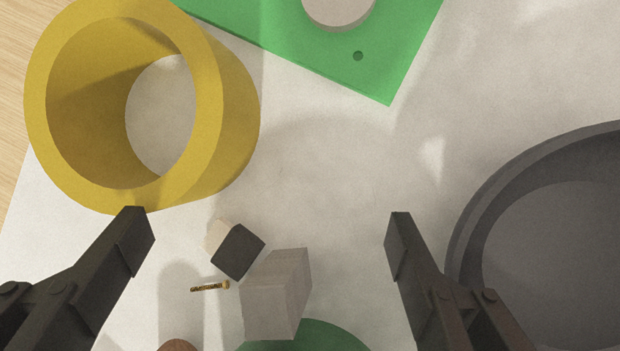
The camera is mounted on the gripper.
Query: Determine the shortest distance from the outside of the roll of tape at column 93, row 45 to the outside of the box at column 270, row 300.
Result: About 2 inches.
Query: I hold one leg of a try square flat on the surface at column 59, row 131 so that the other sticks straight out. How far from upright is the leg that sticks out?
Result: About 90°.
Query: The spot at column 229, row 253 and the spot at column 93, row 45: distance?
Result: About 5 inches.
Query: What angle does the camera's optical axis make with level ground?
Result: About 80°.
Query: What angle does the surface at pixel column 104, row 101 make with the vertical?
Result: About 0°.
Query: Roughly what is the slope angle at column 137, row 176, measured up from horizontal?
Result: About 90°.
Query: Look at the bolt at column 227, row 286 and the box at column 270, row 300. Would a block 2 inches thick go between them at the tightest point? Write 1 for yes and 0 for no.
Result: 0
